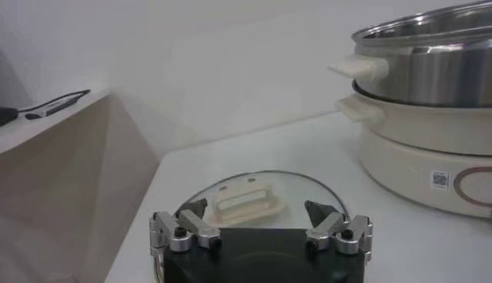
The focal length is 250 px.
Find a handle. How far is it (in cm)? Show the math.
Pixel: (361, 111)
Edge pixels: (353, 121), (365, 101)
Size in pixels = √((365 − 353)² + (121 − 101)²) = 23 px
Actual size ≈ 3.3 cm
Distance = focal length × actual size / size in pixels = 250 × 3.3 / 23 = 35.9 cm
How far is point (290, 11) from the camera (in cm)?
57.6
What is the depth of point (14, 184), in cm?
70.0
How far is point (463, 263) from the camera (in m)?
0.262
